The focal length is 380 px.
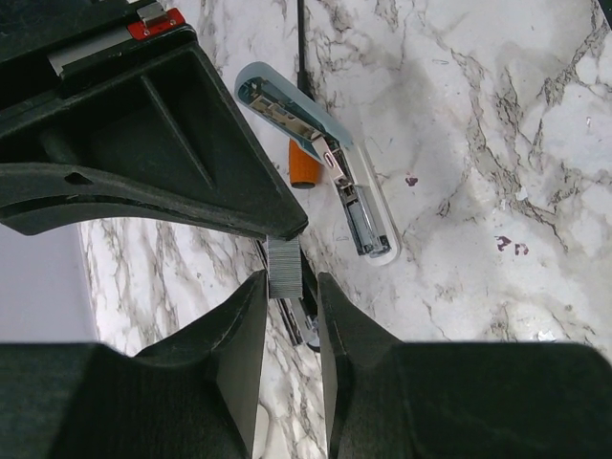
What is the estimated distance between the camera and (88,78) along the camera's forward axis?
129 mm

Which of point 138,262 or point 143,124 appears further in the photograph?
point 138,262

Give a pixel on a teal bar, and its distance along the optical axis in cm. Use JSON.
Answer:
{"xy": [324, 144], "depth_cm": 28.3}

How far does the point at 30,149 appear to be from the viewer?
0.130 metres

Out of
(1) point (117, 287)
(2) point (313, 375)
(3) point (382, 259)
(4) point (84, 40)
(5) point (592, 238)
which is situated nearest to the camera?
(4) point (84, 40)

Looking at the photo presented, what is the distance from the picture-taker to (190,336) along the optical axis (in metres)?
0.085

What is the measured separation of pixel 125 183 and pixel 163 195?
0.043 feet

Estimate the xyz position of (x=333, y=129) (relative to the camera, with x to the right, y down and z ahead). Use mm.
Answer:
(18, -79, 282)

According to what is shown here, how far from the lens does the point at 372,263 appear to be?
302mm

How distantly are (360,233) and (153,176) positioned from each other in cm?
17.9

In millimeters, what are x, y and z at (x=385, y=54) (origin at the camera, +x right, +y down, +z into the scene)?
(62, -145, 299)

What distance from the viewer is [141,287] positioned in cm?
52.3

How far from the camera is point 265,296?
0.460ft

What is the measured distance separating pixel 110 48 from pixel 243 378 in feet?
0.389

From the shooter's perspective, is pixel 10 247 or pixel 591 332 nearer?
pixel 591 332

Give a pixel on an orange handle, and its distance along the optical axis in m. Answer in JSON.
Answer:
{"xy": [304, 167], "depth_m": 0.320}

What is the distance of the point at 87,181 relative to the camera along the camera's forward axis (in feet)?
0.434

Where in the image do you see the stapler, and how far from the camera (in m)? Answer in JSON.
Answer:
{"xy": [306, 326], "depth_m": 0.339}

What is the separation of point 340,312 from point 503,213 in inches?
7.73

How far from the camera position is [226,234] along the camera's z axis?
41.6 cm
